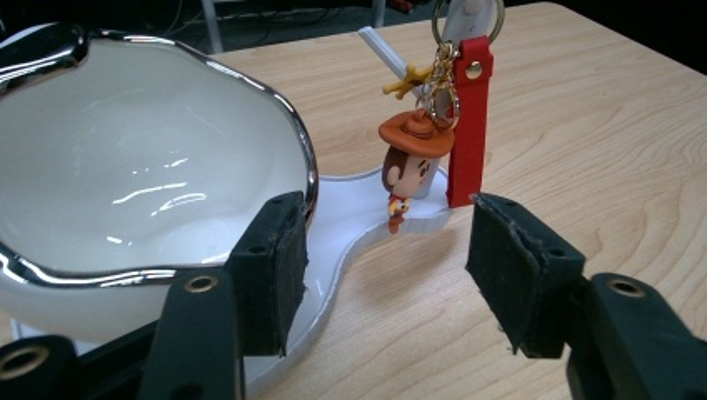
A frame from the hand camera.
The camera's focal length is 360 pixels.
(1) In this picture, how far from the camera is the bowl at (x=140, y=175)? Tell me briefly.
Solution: About 0.189 meters.
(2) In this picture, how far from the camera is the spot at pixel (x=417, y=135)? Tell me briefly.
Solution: About 0.175 meters.
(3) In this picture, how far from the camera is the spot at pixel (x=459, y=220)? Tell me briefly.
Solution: About 0.250 meters.
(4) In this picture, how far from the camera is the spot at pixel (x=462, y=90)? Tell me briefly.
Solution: About 0.172 meters.
